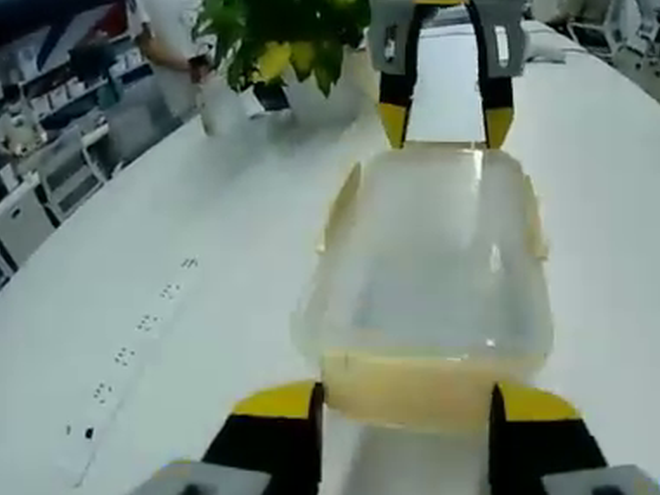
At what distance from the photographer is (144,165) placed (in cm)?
81.1

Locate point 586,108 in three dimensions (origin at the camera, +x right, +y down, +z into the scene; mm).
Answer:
(362, -200, 401)

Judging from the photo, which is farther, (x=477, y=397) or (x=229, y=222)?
(x=229, y=222)

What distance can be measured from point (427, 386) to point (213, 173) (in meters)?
0.540

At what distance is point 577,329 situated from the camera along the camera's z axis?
0.594 ft

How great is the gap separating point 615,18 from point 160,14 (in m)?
2.841

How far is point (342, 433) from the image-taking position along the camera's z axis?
0.187 metres

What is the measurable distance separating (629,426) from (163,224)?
54.1 cm

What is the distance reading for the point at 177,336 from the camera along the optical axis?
28.9cm

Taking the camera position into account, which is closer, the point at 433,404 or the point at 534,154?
the point at 433,404

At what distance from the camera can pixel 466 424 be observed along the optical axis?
107mm

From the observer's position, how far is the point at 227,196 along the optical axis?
0.483 meters

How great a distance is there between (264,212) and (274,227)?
45mm

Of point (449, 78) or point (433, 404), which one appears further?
point (449, 78)

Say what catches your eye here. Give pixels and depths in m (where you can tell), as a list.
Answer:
- potted green plant (284, 11): 0.433 m
- clear plastic food container (427, 269)

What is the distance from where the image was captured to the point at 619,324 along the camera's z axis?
0.169 m

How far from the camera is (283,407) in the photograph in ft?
0.318

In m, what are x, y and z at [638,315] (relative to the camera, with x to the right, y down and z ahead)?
(0.188, 0.049, 0.166)
